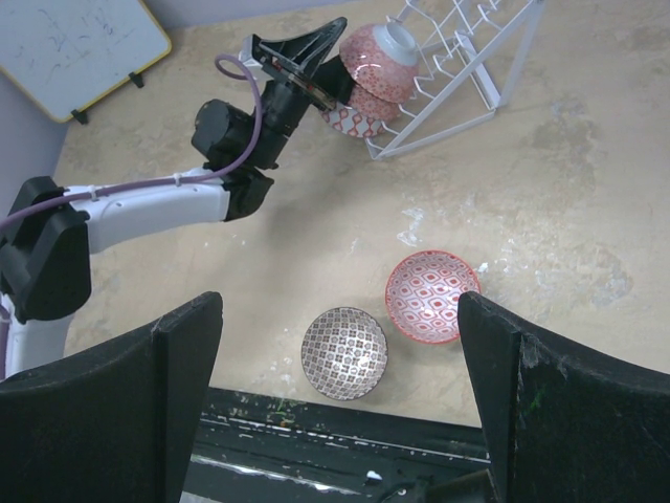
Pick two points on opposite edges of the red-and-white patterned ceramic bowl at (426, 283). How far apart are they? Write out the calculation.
Physical size ≈ 11.7 cm
Edge pixels: (410, 337), (448, 253)
Apparent size = √((448 - 410)² + (337 - 253)²) = 92 px
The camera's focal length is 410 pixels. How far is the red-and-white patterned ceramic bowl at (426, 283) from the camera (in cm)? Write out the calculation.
Depth = focal length · physical size / apparent size = 410 · 11.7 / 92 = 52.1 cm
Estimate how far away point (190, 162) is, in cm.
75.4
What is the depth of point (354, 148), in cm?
66.4
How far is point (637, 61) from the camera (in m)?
0.57
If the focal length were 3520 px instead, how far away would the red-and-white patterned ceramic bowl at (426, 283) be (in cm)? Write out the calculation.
Depth = focal length · physical size / apparent size = 3520 · 11.7 / 92 = 447.7 cm
